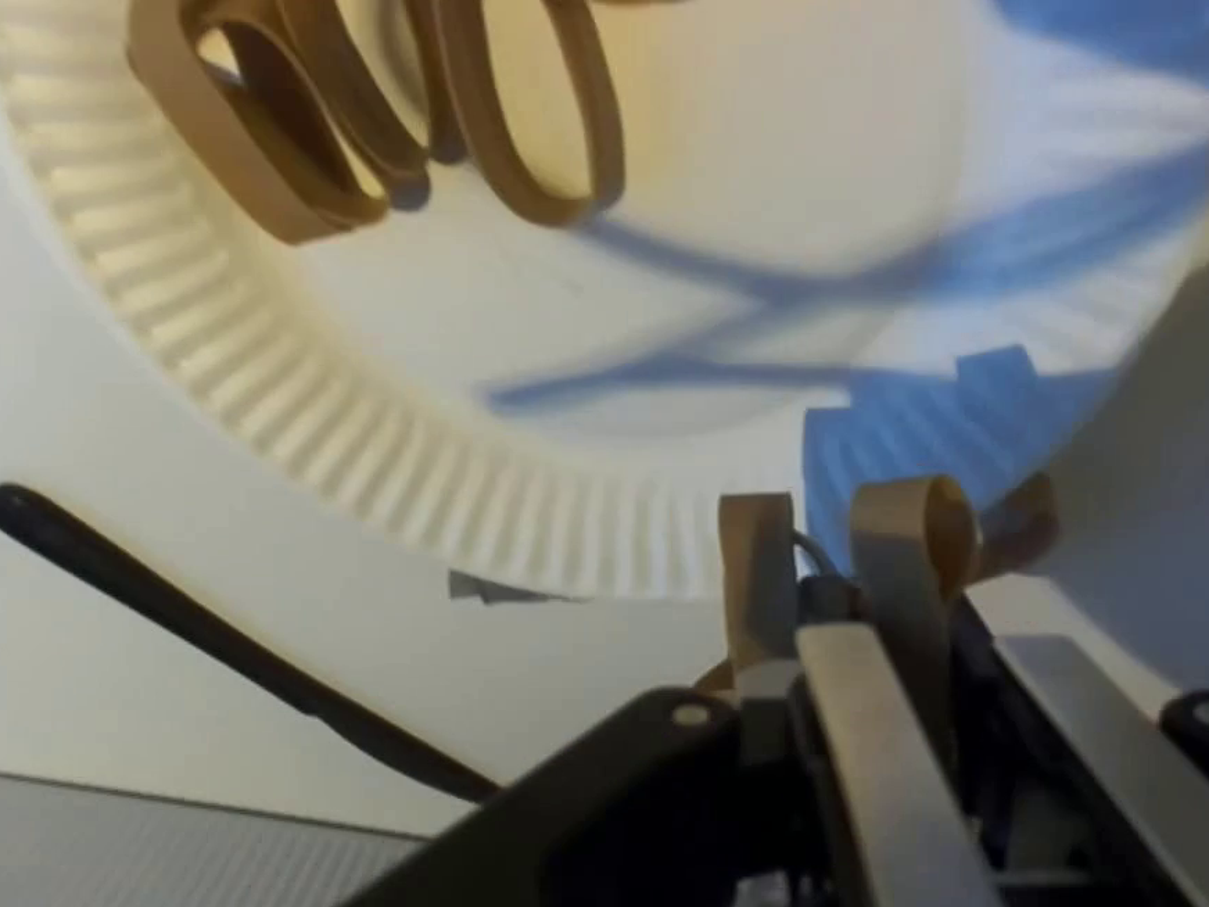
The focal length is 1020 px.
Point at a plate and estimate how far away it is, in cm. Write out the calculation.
Position in the image: (851, 307)
Endpoints: (94, 299), (1166, 299)
Size in the image = 1166 - 94 = 1072 px
True size ≈ 21.3 cm
Depth = focal length · true size / size in the image = 1020 · 21.3 / 1072 = 20.3 cm
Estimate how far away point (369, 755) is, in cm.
34.6
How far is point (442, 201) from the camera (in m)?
0.208
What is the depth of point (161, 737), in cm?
36.4
